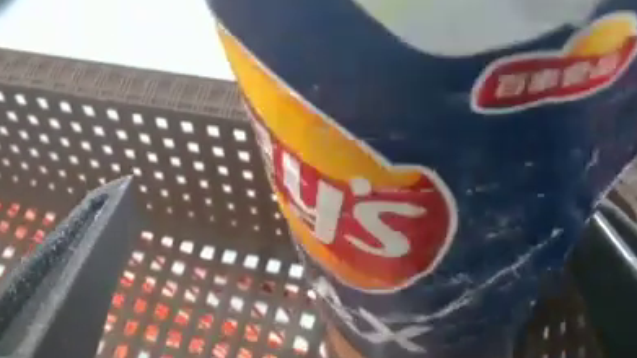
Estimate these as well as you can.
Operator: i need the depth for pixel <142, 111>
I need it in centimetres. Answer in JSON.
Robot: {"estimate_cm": 21}
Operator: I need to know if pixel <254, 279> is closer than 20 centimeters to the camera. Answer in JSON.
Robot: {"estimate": false}
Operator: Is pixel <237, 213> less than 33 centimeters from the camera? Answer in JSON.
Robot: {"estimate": true}
